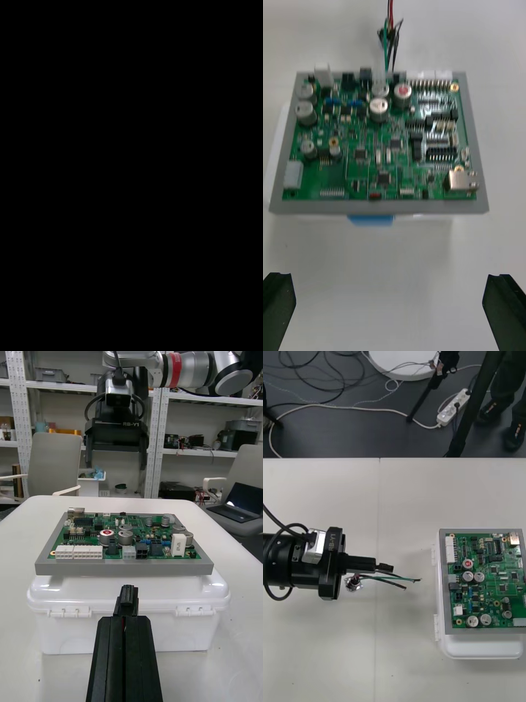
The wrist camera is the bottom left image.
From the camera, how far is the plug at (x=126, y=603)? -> I'd estimate 12.1 centimetres.
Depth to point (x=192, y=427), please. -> It's about 296.3 centimetres away.
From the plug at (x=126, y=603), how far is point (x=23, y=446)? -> Estimated: 271.8 centimetres.
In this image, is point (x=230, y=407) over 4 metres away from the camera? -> no
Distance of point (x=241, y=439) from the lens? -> Approximately 271.1 centimetres.
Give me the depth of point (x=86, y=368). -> Somewhere near 252.8 centimetres.
